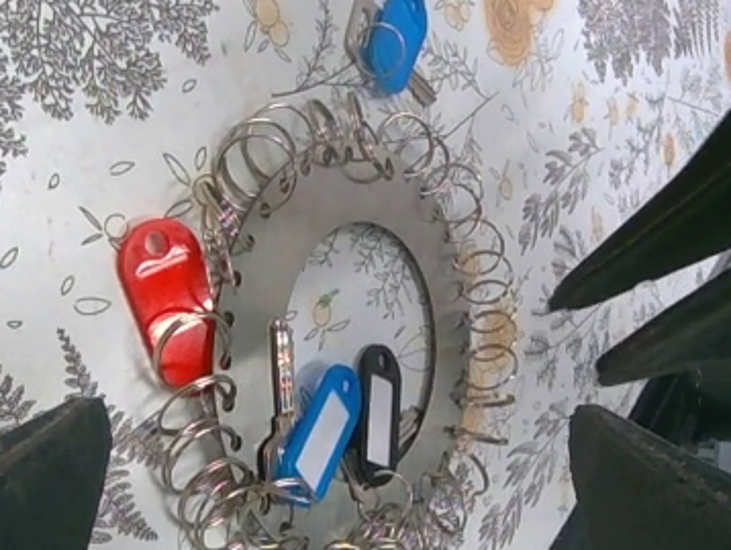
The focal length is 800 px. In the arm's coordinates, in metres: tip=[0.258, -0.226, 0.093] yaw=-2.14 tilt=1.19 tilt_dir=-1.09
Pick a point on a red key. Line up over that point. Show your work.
Red key: pixel (162, 260)
Spot straight below the gripper: (101, 404)
Error right in the picture ≈ 0.013 m
Error up in the picture ≈ 0.037 m
Picture right, in the arm's axes = (cos(yaw), sin(yaw)) = (cos(-2.14), sin(-2.14)) = (-0.539, -0.842)
Picture up, in the arm's axes = (-sin(yaw), cos(yaw)) = (0.842, -0.539)
Move = error right * picture right + error up * picture up = 0.013 * (-0.539, -0.842) + 0.037 * (0.842, -0.539) = (0.024, -0.031) m
Goal = tip + move = (0.258, -0.226) + (0.024, -0.031) = (0.282, -0.257) m
Length of the move = sqrt(0.024^2 + (-0.031)^2) = 0.039 m
Lined up before moving (within 0.02 m)? 0.039 >= 0.02, so no
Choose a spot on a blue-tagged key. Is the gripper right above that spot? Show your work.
Blue-tagged key: pixel (321, 436)
Spot straight below the gripper: (101, 404)
Error right in the picture ≈ 0.069 m
Error up in the picture ≈ -0.012 m
Picture right, in the arm's axes = (cos(yaw), sin(yaw)) = (cos(-2.14), sin(-2.14)) = (-0.539, -0.842)
Picture up, in the arm's axes = (-sin(yaw), cos(yaw)) = (0.842, -0.539)
Move = error right * picture right + error up * picture up = 0.069 * (-0.539, -0.842) + (-0.012) * (0.842, -0.539) = (-0.047, -0.052) m
Goal = tip + move = (0.258, -0.226) + (-0.047, -0.052) = (0.211, -0.278) m
Length of the move = sqrt((-0.047)^2 + (-0.052)^2) = 0.070 m
Lined up (within 0.02 m)? 0.070 >= 0.02, so no
